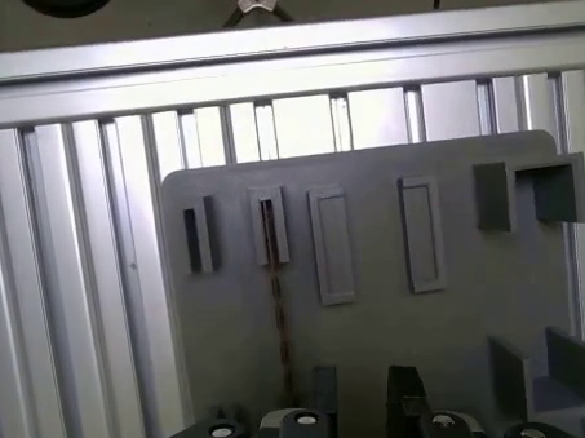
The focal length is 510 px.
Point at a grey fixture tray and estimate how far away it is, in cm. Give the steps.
Pixel: (421, 261)
Opposite edges: (181, 338), (567, 294)
Size in the image = √((567 - 181)² + (338 - 294)²) = 388 px
Real size ≈ 20.7 cm
Depth = focal length × real size / size in the image = 510 × 20.7 / 388 = 27.2 cm
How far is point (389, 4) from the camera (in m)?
1.070
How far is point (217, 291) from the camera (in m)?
0.259
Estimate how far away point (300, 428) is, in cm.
11.2
